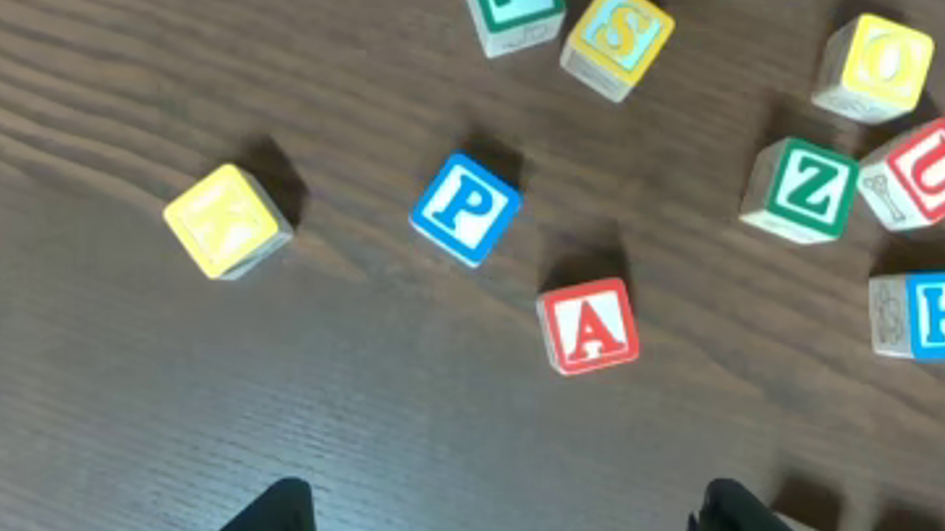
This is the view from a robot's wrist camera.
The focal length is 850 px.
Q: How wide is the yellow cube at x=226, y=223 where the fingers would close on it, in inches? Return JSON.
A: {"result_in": 1.3}
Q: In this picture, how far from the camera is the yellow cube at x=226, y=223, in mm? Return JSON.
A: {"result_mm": 298}
